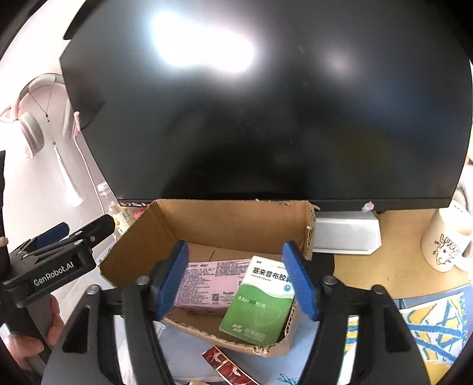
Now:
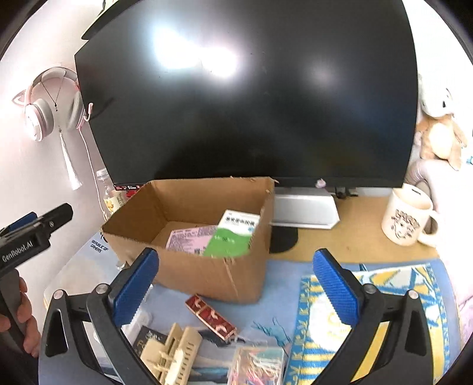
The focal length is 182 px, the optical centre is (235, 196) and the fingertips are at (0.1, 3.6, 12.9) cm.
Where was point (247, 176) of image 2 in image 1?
[277, 199]
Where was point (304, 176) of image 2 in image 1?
[345, 199]
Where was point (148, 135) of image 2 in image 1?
[148, 145]
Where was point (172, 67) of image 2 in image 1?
[170, 59]
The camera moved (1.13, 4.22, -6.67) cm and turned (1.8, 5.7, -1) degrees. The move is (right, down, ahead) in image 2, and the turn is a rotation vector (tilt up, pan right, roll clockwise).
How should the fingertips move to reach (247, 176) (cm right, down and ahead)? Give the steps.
In image 1: (277, 199)
Lens distortion: small
Corrected for the turn = (277, 199) rotated by (-1.8, -5.7, 1) degrees = (258, 205)
Parallax in y = 205 - 176 = 29 px
Pixels from centre = 205 - 196 = 9 px
Depth = (focal length * move down - pixels from centre * move ahead) / parallax = (182 * 4.22 - 9 * (-6.67)) / 29 = (768.04 - (-60.03)) / 29 = 828.07 / 29 = 28.6 cm
Right of the camera = (x - centre x) * depth / focal length = (247 - 235) * 28.6 / 182 = 1.9 cm
Down from the camera = (y - centre y) * depth / focal length = (176 - 196) * 28.6 / 182 = -3.1 cm
From the fingertips = (right, down, depth) - fingertips = (1.9, -3.1, 28.6) - (0.1, 3.6, 12.9) = (1.8, -6.7, 15.7) cm
Between the fingers? no
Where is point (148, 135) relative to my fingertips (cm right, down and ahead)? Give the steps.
In image 1: (148, 145)
Lens distortion: too large to triangulate
Depth ≈ 27.7 cm
Right of the camera ≈ -15.2 cm
Down from the camera ≈ -10.6 cm
From the fingertips = (right, down, depth) - fingertips = (-15.2, -10.6, 27.7) - (0.1, 3.6, 12.9) = (-15.3, -14.2, 14.8) cm
Between the fingers? no
